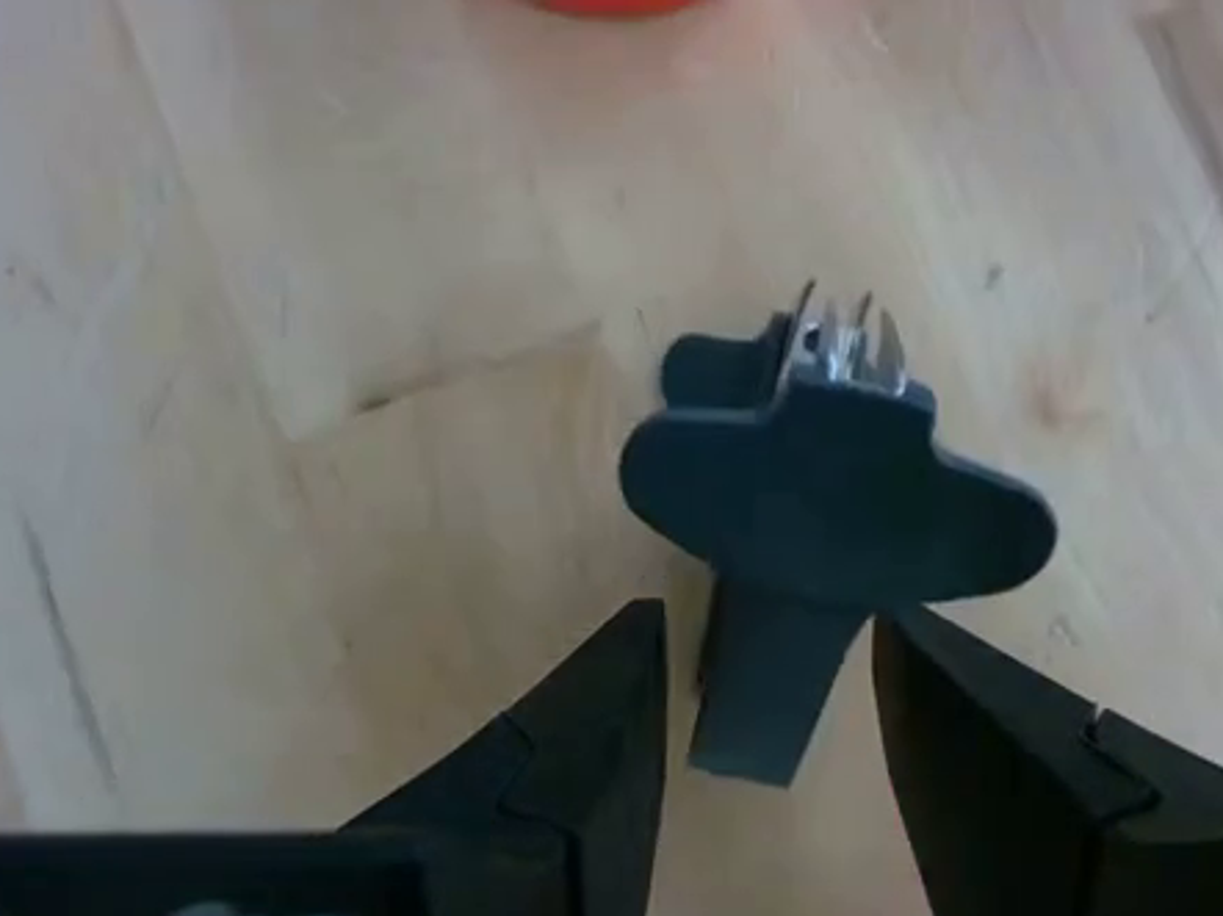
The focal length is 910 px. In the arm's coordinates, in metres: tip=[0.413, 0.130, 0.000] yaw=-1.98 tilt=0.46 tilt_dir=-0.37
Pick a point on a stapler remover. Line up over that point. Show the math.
Stapler remover: at (828, 518)
Spot straight below the gripper: (795, 650)
Error right in the picture ≈ 0.001 m
Error up in the picture ≈ 0.013 m
Picture right, in the arm's axes = (cos(yaw), sin(yaw)) = (cos(-1.98), sin(-1.98)) = (-0.398, -0.917)
Picture up, in the arm's axes = (-sin(yaw), cos(yaw)) = (0.917, -0.398)
Move = error right × picture right + error up × picture up = 0.001 × (-0.398, -0.917) + 0.013 × (0.917, -0.398) = (0.012, -0.006) m
Target = tip + move = (0.413, 0.130) + (0.012, -0.006) = (0.425, 0.124) m
Length of the move = √(0.012² + (-0.006)²) = 0.013 m
Lined up before moving (within 0.02 m)? 0.013 < 0.02, so yes
